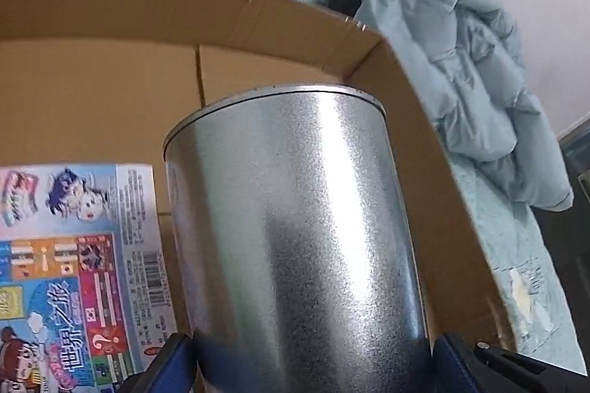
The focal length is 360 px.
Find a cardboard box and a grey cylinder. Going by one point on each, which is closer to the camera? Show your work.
Cardboard box: at (26, 61), depth ≈ 18.5 cm
Grey cylinder: at (295, 245), depth ≈ 9.4 cm
Comparison: 9.4 < 18.5
Closer: grey cylinder
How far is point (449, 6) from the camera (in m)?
0.345
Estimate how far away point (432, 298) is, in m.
0.303
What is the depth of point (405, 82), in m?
0.315
